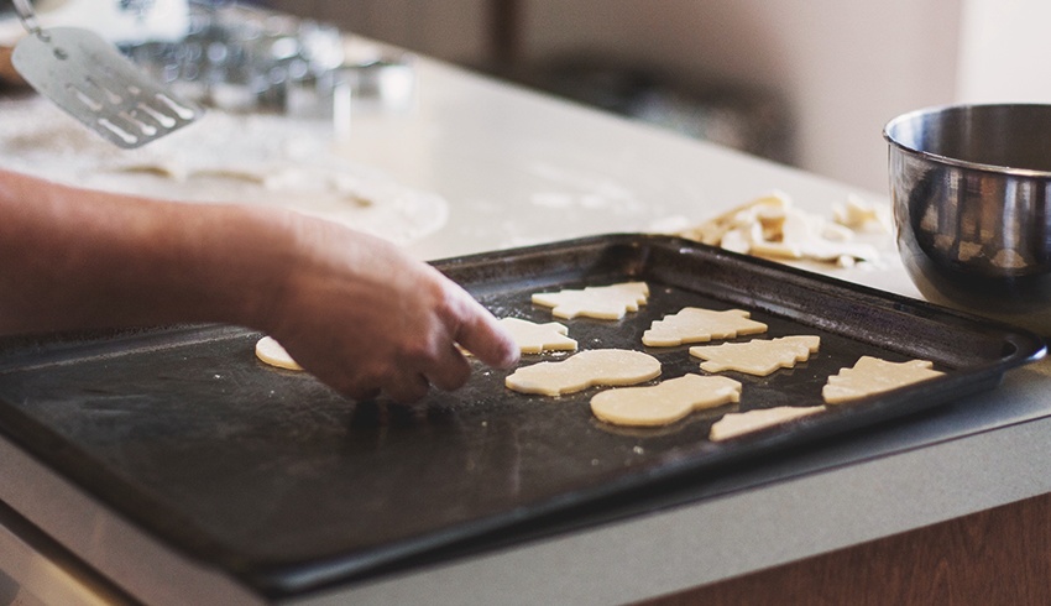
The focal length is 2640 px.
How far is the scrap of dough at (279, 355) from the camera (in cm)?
146.7
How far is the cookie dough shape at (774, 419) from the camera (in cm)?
138.5
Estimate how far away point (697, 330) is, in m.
1.538
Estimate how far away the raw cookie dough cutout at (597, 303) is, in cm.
159.2
